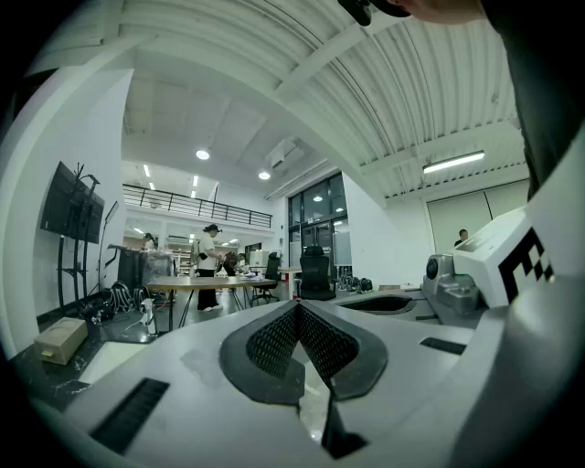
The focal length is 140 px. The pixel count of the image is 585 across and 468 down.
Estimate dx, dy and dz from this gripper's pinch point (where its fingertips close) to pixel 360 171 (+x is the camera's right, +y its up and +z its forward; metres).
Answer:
(1.134, 1.176, 2.112)

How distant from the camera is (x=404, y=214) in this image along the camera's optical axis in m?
3.264

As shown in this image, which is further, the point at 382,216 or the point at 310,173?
the point at 310,173

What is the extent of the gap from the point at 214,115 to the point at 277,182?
4229mm

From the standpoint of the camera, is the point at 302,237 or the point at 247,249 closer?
the point at 302,237

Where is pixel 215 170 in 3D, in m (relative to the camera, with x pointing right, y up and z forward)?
(-3.737, 2.935, 5.511)

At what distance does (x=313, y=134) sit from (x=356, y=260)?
3.790 metres

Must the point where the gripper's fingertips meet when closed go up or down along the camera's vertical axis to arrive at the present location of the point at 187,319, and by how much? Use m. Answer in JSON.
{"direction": "down", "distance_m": 1.330}

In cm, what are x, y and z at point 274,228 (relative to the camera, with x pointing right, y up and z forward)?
(-117.6, 32.7, 737.7)

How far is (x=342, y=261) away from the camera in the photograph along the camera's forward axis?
490.5 cm

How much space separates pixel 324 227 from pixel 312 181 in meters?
2.068

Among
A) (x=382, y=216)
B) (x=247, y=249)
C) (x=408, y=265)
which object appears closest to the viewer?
(x=408, y=265)

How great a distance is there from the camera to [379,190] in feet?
10.128

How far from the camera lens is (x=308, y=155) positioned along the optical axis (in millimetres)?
5430

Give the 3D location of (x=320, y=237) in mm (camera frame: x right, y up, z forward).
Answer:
(996, -129, 5727)

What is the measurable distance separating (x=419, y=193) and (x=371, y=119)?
9.075 feet

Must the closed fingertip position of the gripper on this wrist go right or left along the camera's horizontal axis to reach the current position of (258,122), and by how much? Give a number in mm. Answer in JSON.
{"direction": "left", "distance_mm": 1335}

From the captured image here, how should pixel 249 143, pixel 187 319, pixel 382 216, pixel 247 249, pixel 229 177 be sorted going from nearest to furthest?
pixel 187 319, pixel 382 216, pixel 249 143, pixel 229 177, pixel 247 249

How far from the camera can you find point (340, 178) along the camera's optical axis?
529.9 centimetres

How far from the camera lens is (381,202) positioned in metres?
3.298

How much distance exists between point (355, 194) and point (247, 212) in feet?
16.847

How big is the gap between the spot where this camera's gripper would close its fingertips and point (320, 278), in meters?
2.284

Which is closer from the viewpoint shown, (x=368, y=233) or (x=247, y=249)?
(x=368, y=233)

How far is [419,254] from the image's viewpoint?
2918 mm

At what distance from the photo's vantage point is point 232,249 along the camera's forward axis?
7.175 m

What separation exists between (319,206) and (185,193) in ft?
23.495

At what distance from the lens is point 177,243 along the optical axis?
5011 millimetres
